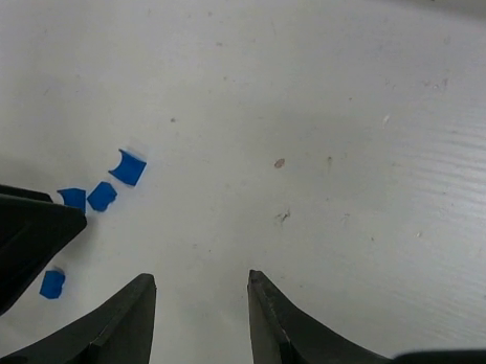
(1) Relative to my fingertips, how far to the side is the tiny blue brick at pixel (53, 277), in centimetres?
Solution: left: 9.7 centimeters
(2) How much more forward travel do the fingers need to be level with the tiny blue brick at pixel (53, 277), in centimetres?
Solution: 6.3 centimeters
